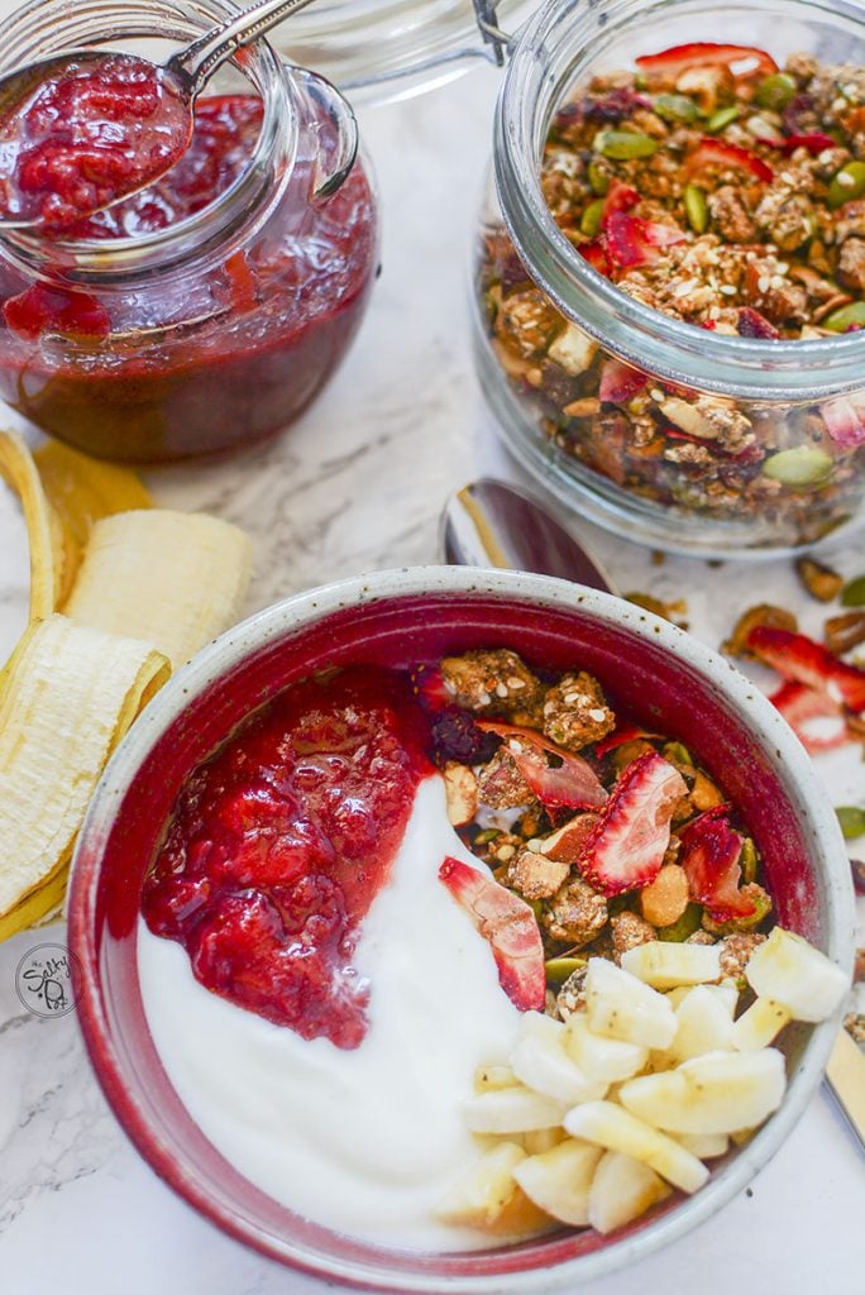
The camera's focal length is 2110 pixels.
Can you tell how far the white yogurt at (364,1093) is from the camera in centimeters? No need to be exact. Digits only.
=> 36
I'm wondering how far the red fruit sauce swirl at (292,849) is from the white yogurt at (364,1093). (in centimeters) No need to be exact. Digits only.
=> 4
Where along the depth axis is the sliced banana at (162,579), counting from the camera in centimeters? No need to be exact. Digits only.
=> 42
